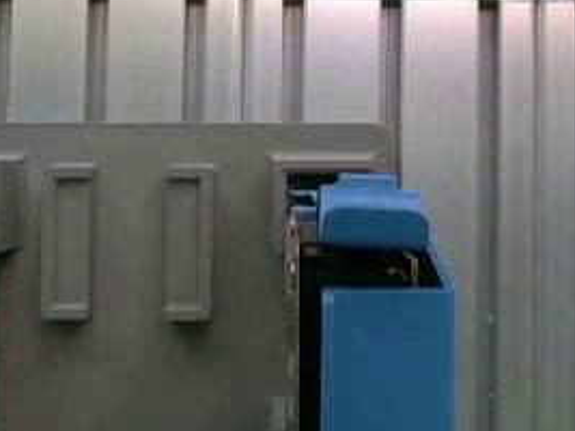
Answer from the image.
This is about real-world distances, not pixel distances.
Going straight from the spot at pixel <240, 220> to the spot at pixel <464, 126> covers 9.8 cm.
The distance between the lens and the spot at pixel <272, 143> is 33.6 cm.
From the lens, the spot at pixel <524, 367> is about 34.9 cm away.
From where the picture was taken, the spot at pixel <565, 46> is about 34.0 cm away.
